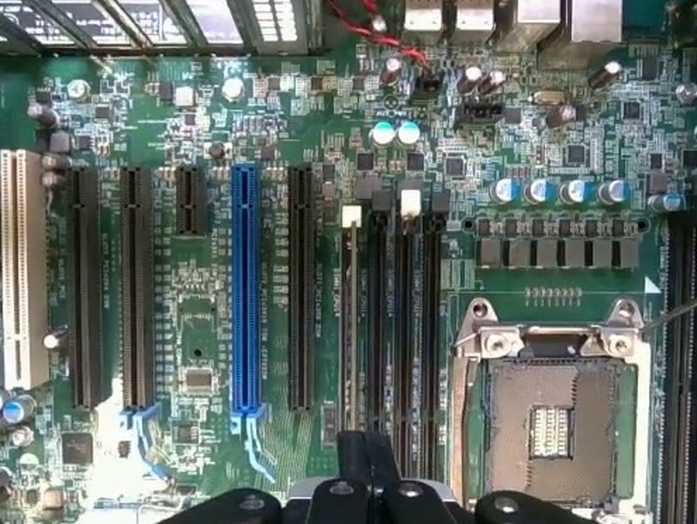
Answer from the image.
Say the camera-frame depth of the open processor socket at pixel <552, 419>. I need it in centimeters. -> 21
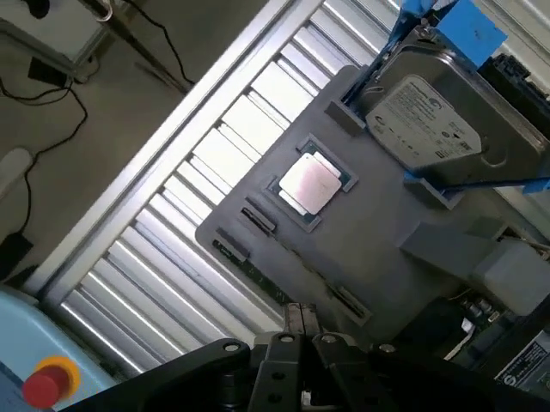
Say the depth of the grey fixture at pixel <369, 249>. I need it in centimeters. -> 30
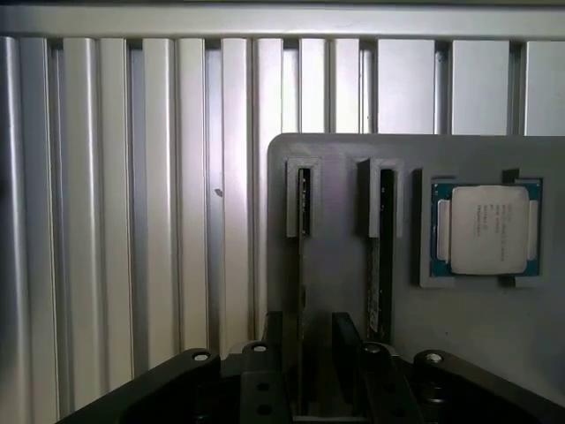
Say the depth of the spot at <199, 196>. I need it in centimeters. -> 18
